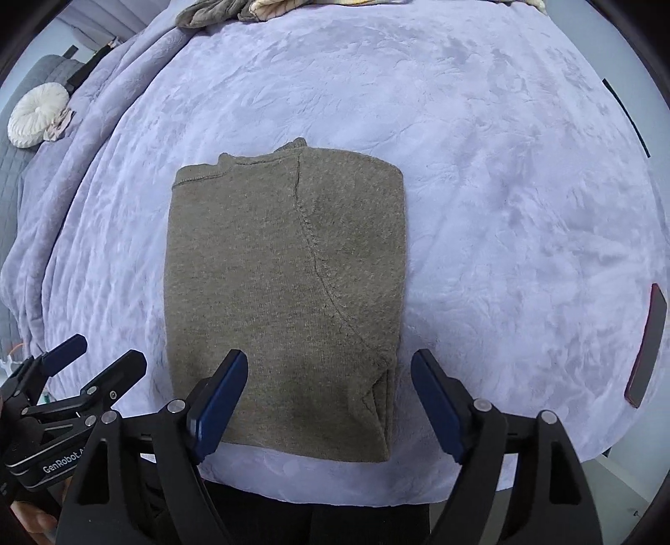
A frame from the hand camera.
(1) how far apart the surface at (x=378, y=79) and the surface at (x=251, y=216)
Answer in a sentence.
Solution: The surface at (x=378, y=79) and the surface at (x=251, y=216) sit about 0.220 m from each other.
(2) Along the viewing direction, how far away is the surface at (x=251, y=216)? Answer in a sentence.
Solution: The surface at (x=251, y=216) has a depth from the camera of 0.209 m.
(3) Estimate the depth separation of the surface at (x=241, y=121) relative to the surface at (x=440, y=77). Answer in a sentence.
Solution: The surface at (x=241, y=121) sits deeper in the scene than the surface at (x=440, y=77), by 0.057 m.
(4) Estimate the distance between the camera and the surface at (x=457, y=247). Answer in a sentence.
Solution: Relative to the camera, the surface at (x=457, y=247) sits at a depth of 0.198 m.
(5) Camera-to-surface at (x=254, y=411) range? Answer in a sentence.
Solution: From the lens, the surface at (x=254, y=411) is about 0.189 m away.
(6) Let me know the depth of the surface at (x=235, y=442). Answer in a sentence.
Solution: The distance between the lens and the surface at (x=235, y=442) is 0.195 m.
